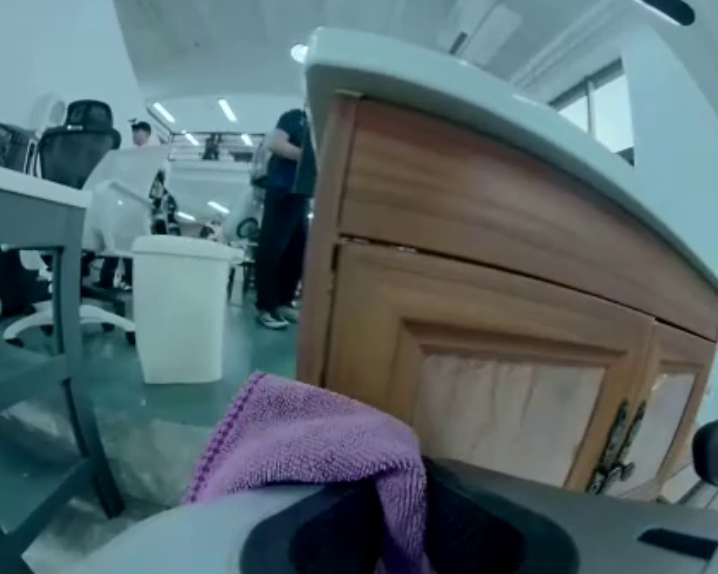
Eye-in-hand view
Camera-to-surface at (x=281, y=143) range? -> Roughly 60.2 in
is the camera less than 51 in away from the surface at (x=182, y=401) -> Yes
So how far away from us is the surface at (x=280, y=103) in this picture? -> Roughly 241.0 in
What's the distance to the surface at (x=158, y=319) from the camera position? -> Roughly 24.5 in
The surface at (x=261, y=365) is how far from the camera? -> Roughly 35.6 in
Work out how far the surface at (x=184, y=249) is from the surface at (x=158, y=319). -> Roughly 7.8 in
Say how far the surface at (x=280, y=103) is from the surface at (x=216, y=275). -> Roughly 290.0 in
